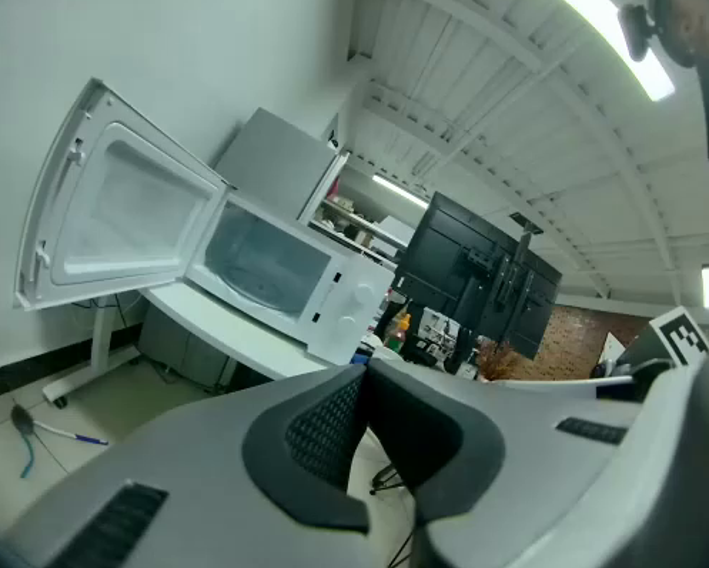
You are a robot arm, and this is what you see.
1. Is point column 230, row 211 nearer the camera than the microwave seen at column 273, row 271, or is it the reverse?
Point column 230, row 211.
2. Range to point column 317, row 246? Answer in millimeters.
468 mm.
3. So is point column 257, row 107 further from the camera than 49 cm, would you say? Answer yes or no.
Yes.
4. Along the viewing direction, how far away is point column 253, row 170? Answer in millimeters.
910 mm.
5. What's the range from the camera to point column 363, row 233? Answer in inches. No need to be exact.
165 in.
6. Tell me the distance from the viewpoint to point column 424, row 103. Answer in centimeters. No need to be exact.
186 cm.
